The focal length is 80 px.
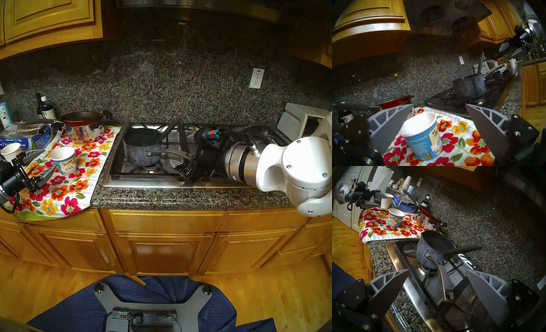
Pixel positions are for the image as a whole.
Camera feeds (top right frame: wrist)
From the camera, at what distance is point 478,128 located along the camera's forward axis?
7.9 centimetres

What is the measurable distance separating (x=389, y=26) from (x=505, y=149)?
531 millimetres

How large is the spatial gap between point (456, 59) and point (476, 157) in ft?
3.33

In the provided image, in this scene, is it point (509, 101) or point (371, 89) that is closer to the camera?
point (509, 101)

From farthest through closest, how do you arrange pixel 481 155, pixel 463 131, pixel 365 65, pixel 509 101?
pixel 365 65, pixel 509 101, pixel 463 131, pixel 481 155

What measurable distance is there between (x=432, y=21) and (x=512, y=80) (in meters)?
0.79

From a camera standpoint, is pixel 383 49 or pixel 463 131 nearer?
pixel 463 131

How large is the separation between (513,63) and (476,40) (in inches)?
22.85

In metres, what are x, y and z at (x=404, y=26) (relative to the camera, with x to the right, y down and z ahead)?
(-0.182, -0.302, 0.390)

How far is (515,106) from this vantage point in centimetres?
23.2

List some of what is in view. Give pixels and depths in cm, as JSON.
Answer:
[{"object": "cup", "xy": [423, 136], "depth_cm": 14.3}]

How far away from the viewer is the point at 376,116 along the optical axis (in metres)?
0.07

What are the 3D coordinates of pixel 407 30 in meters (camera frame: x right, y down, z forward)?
(-0.167, -0.285, 0.403)

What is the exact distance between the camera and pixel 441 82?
33.00 inches

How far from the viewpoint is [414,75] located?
0.68 metres

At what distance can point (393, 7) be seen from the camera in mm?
337

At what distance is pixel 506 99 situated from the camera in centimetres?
29.8

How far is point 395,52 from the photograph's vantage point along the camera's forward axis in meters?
0.59
